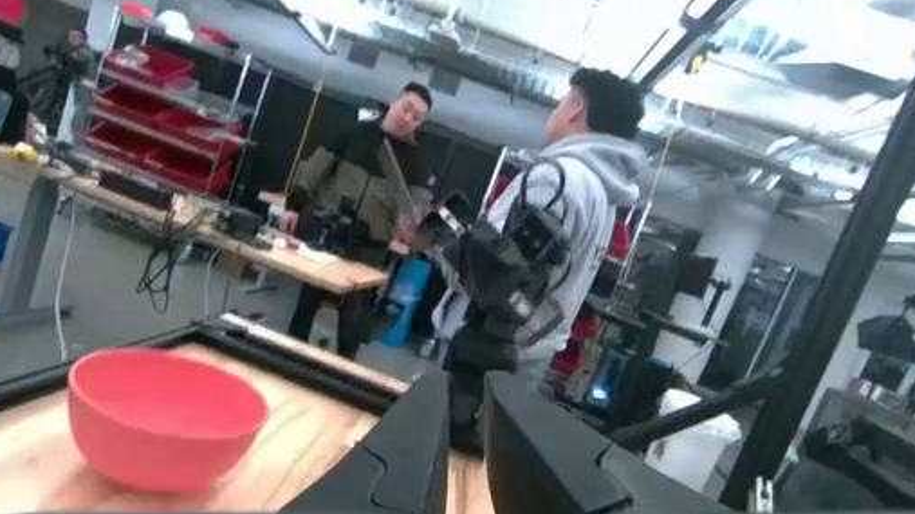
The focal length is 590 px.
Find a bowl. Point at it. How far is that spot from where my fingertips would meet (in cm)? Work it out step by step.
Where the fingertips would meet: pixel (470, 403), depth ~ 11.0 cm
Bowl: pixel (168, 413), depth ~ 50.5 cm
Forward = object depth - fingertip depth = 50.5 - 11.0 = 39.5 cm
Right of the fingertips ~ -22.5 cm
Down from the fingertips ~ 7.9 cm
Total distance = sqrt(forward**2 + right**2 + down**2) = sqrt(39.5**2 + (-22.5)**2 + 7.9**2) = 46.1 cm
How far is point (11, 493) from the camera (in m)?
0.381
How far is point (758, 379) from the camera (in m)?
0.699
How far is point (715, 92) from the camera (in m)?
4.113
